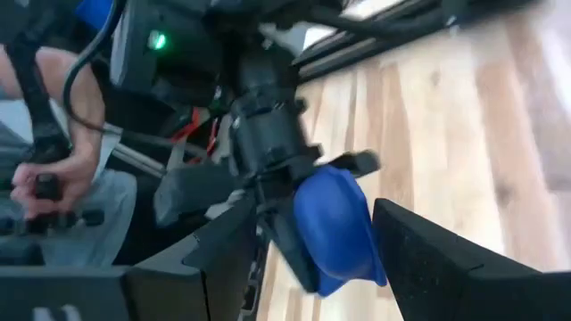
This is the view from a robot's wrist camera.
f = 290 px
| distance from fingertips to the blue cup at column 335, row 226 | 0.8 cm |
